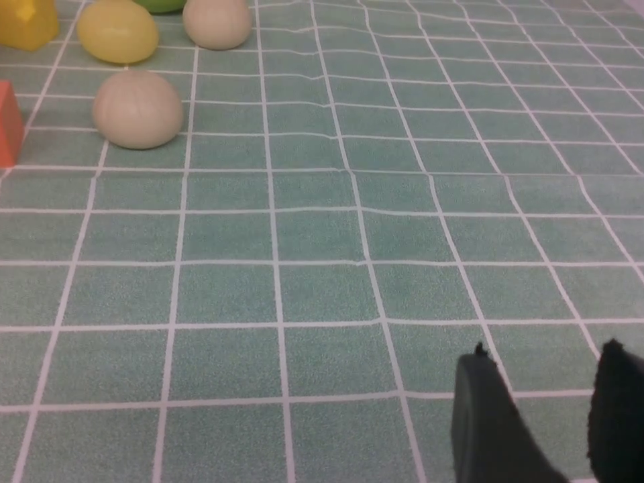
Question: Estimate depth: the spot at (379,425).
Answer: About 24.1 cm from the camera.

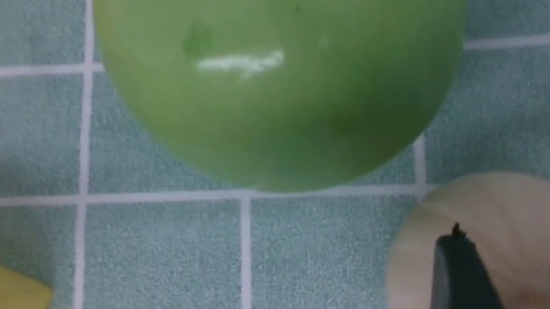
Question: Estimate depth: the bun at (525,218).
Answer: About 13.9 cm from the camera.

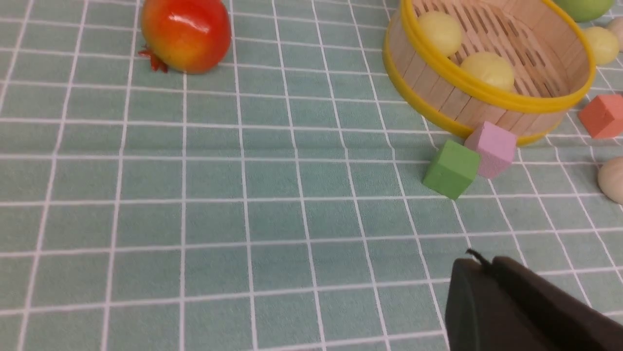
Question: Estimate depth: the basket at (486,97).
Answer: About 41.6 cm from the camera.

